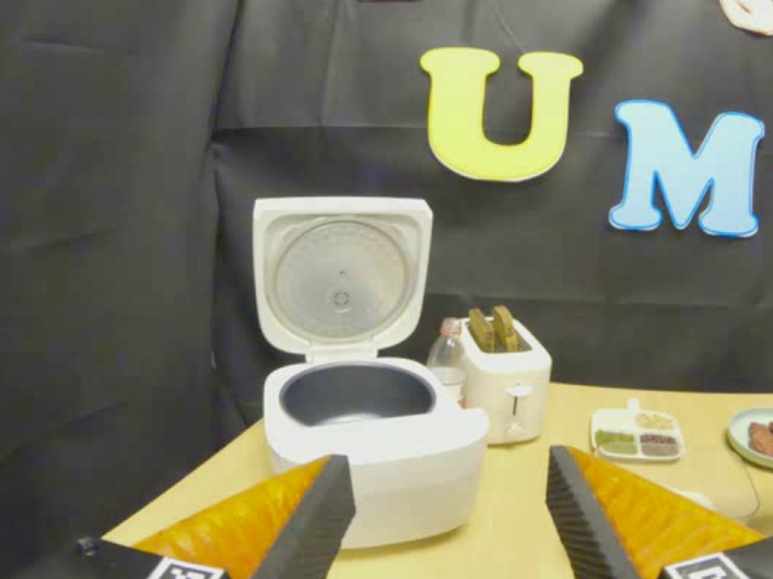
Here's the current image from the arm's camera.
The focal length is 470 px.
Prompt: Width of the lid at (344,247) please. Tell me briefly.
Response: That'd be about 24.9 centimetres.

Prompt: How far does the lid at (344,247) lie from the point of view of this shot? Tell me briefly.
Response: That's 65.2 centimetres.

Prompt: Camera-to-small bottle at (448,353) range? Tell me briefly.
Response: Estimated at 72.4 centimetres.

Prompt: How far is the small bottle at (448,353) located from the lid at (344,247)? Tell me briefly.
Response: About 25.0 centimetres.

